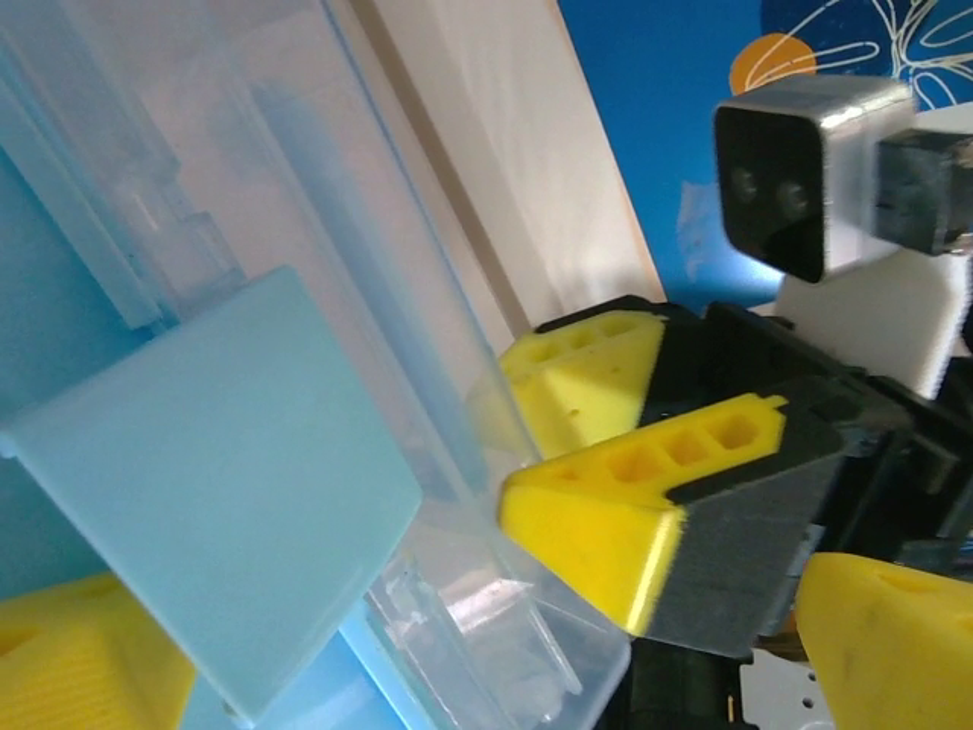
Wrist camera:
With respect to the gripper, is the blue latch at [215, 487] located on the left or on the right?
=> Left.
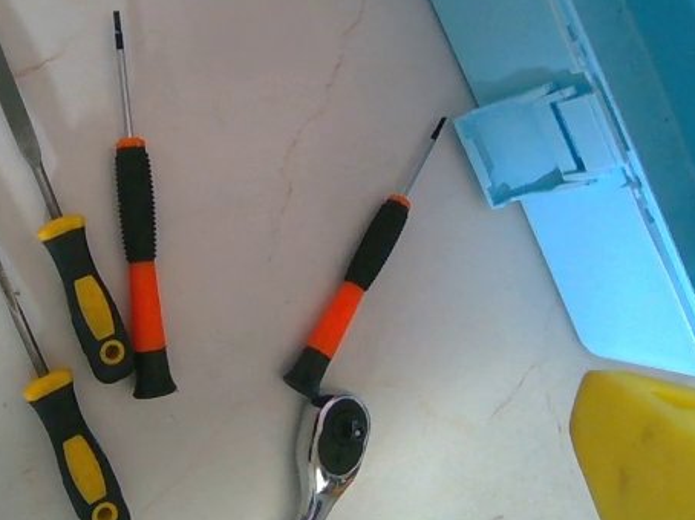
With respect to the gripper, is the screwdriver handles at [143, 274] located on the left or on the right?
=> Left.
